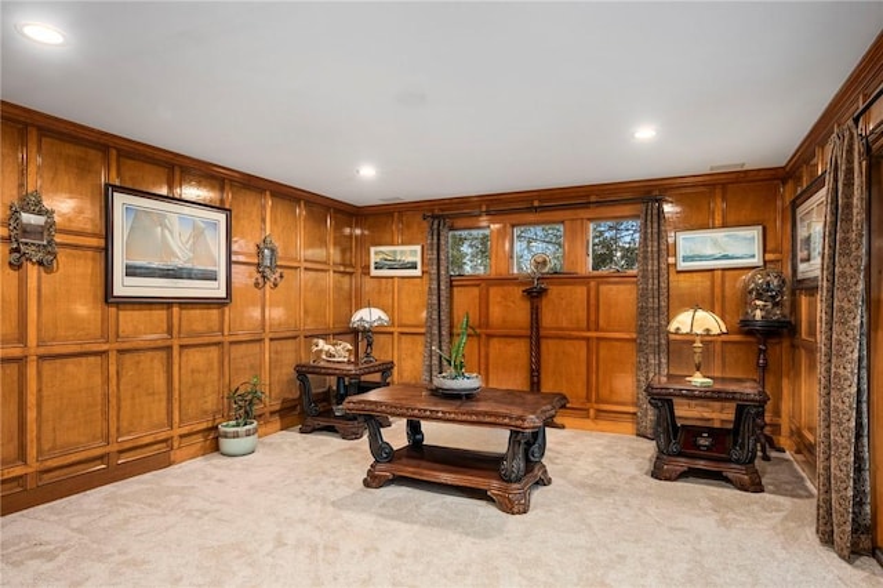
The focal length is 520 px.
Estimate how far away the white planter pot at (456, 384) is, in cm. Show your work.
Edges: (431, 384), (482, 384)
Physical size ≈ 36.4 cm
Apparent size = 482 - 431 = 51 px
Distance from the camera = focal length · physical size / apparent size = 520 · 36.4 / 51 = 371.1 cm
